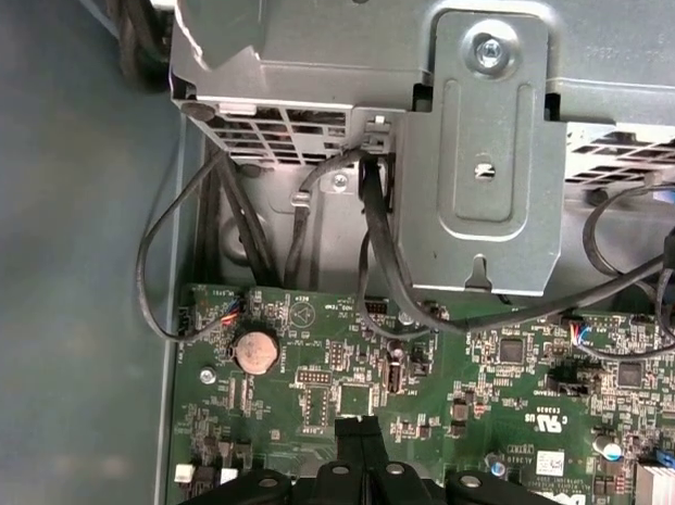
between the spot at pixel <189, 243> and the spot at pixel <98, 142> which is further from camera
The spot at pixel <189, 243>, it's more distant.
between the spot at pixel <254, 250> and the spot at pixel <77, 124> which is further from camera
The spot at pixel <254, 250>, it's more distant.
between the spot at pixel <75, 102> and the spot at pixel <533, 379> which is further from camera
The spot at pixel <533, 379>, it's more distant.
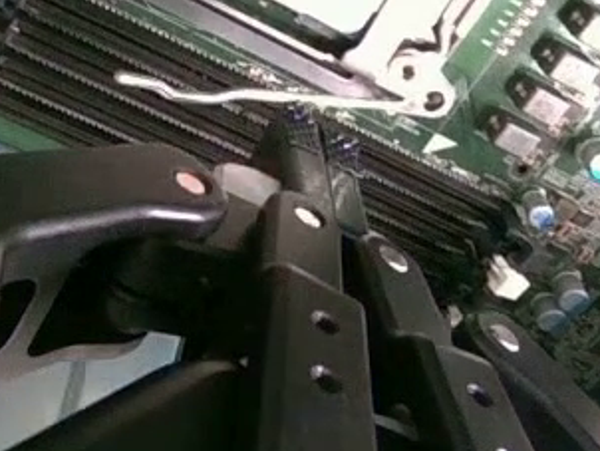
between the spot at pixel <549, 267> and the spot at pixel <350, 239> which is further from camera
The spot at pixel <549, 267>, it's more distant.
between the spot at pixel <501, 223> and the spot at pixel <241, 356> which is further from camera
The spot at pixel <501, 223>, it's more distant.
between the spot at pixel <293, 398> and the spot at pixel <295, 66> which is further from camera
The spot at pixel <295, 66>, it's more distant.
